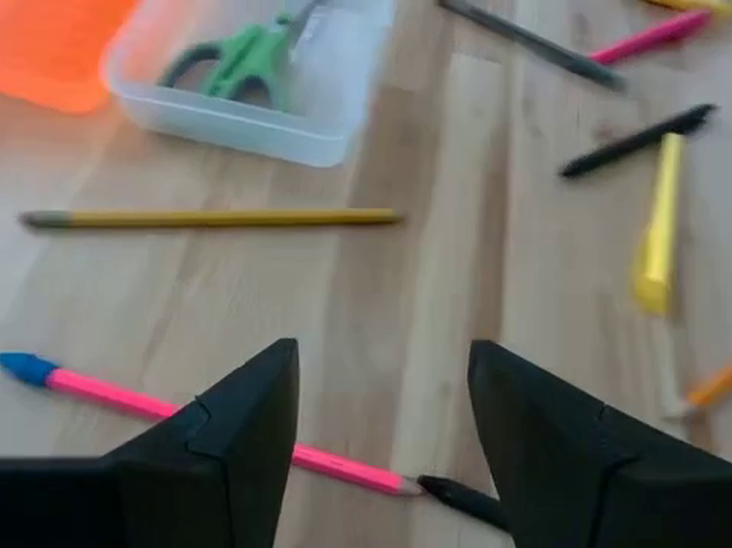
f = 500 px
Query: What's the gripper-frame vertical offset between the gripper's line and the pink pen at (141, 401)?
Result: 58 mm down
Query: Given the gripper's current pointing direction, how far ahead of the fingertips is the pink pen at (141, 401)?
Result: 73 mm
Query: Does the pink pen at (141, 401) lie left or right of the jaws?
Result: Left
